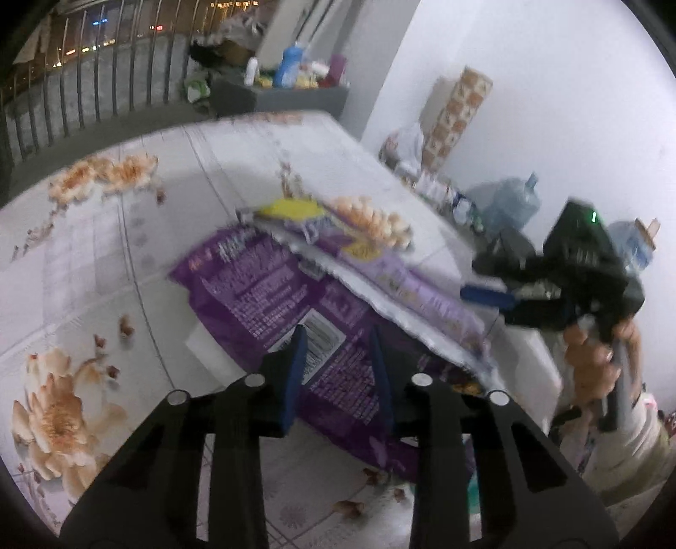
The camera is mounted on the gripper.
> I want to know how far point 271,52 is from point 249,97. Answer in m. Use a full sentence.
Measured point to point, point 271,52 and point 249,97 are 0.427 m apart.
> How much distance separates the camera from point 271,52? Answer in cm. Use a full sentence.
Along the camera's viewing axis, point 271,52 is 86.9 cm out.
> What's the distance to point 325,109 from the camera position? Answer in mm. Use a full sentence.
The distance between the lens and point 325,109 is 1036 mm.
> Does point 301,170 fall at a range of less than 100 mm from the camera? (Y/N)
N.
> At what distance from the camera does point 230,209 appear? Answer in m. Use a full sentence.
Seen from the camera, point 230,209 lies at a depth of 0.219 m.
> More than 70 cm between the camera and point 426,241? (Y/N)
N.
